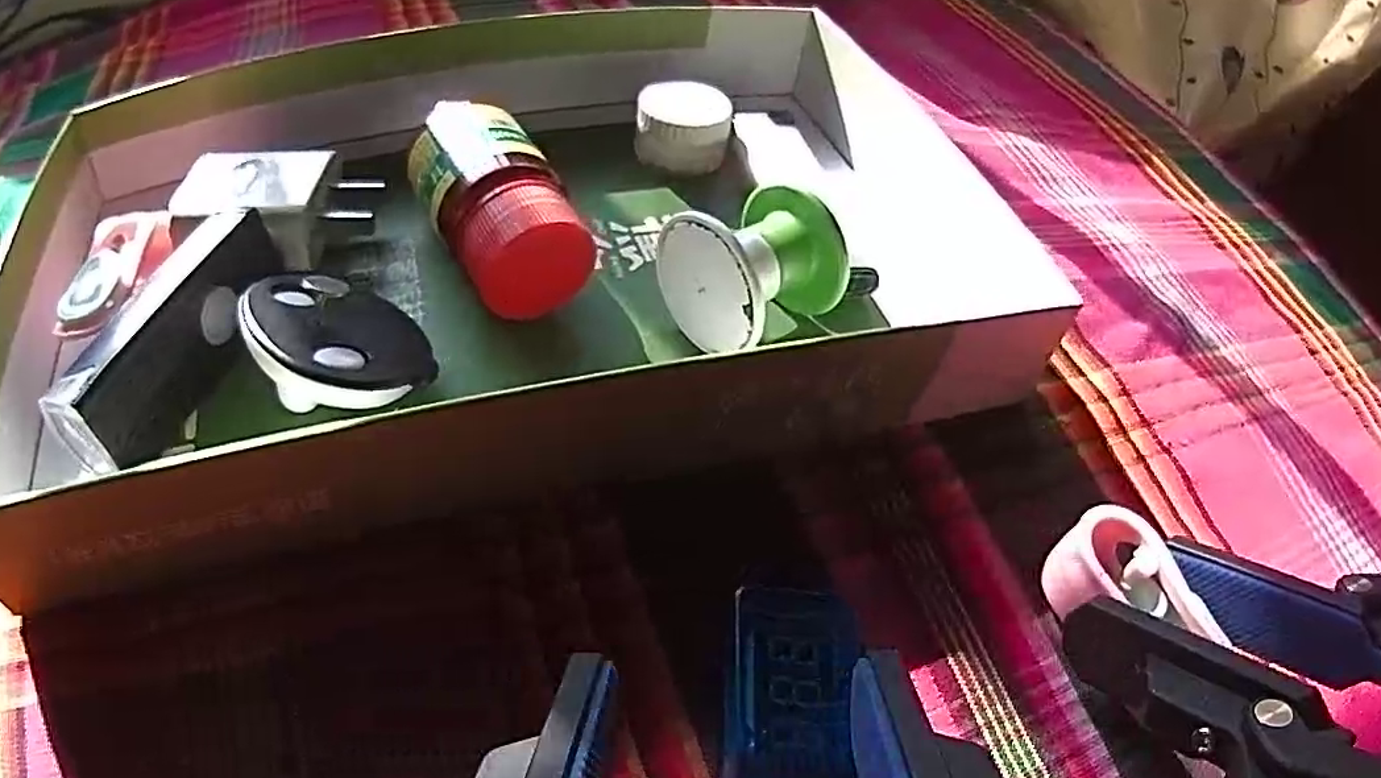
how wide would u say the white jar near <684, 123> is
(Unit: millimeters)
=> 27 mm.
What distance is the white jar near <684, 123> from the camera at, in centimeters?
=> 21.1 cm.
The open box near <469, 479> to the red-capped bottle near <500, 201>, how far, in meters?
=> 0.065 m.
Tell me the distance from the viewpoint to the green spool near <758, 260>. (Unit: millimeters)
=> 171 mm.
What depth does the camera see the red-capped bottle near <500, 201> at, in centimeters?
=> 16.4 cm.
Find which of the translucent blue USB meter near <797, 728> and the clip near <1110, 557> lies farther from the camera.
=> The clip.
